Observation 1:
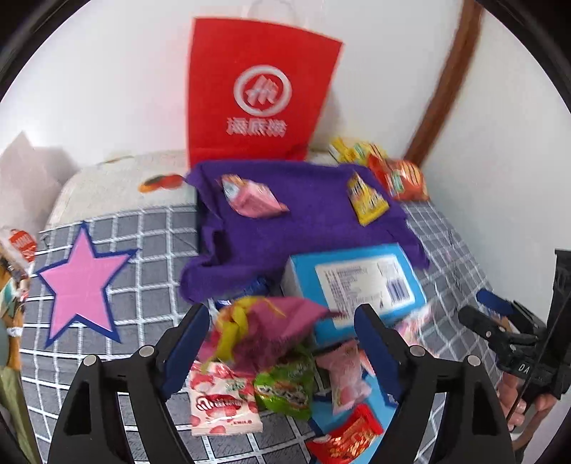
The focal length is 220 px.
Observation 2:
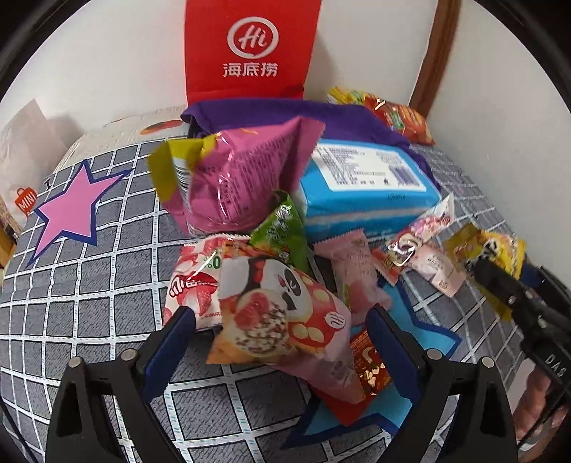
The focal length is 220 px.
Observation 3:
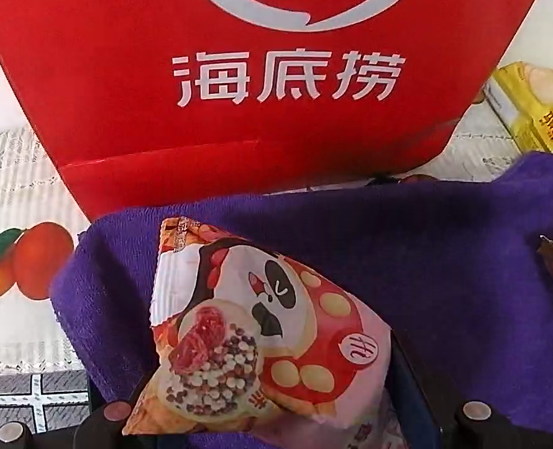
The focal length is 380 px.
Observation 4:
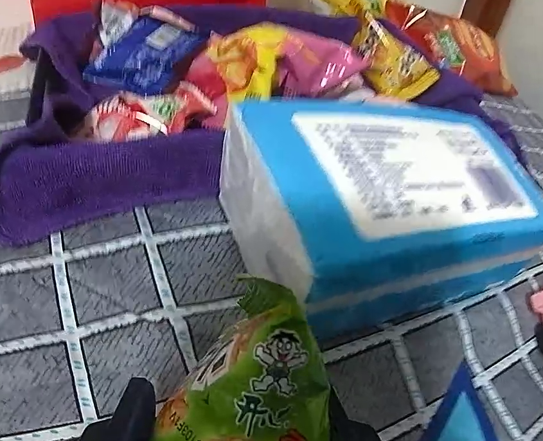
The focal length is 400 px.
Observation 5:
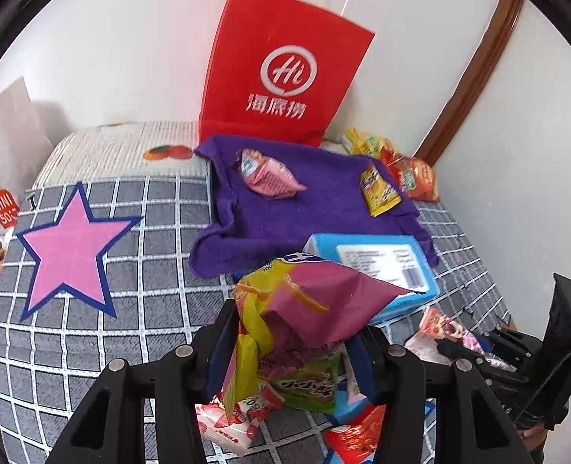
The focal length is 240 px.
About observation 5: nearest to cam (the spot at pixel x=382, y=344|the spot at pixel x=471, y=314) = The spot at pixel x=382, y=344
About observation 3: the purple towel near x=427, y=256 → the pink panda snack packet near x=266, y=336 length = 15 cm
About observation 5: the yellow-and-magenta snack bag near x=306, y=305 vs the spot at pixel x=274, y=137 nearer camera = The yellow-and-magenta snack bag near x=306, y=305
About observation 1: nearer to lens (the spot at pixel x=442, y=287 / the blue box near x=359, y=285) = The blue box near x=359, y=285
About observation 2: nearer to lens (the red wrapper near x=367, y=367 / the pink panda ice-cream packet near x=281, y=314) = The pink panda ice-cream packet
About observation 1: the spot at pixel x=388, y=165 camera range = 41 cm
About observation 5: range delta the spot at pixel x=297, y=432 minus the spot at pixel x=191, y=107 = -25 cm
